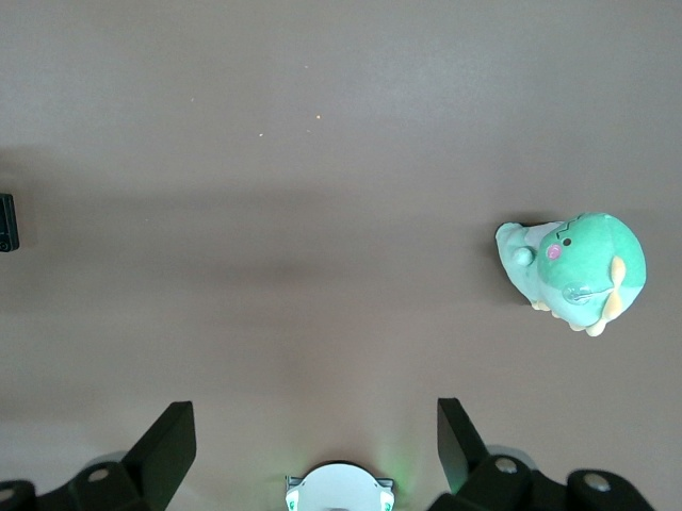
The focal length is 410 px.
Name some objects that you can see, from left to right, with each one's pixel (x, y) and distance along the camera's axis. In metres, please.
- black plastic object: [9, 229]; 0.578 m
- teal plush toy: [586, 269]; 0.422 m

